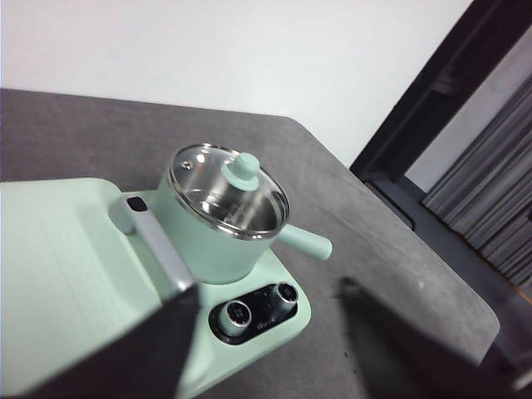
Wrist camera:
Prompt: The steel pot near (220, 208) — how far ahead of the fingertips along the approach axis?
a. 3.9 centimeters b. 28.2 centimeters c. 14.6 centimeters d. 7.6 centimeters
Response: b.

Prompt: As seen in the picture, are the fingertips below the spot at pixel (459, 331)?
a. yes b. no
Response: b.

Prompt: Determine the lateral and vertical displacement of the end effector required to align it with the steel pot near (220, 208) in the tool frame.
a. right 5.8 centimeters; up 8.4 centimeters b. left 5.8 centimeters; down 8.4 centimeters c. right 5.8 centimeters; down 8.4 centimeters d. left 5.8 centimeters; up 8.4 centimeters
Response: b.

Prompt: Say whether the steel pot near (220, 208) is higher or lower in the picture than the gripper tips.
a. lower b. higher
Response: b.

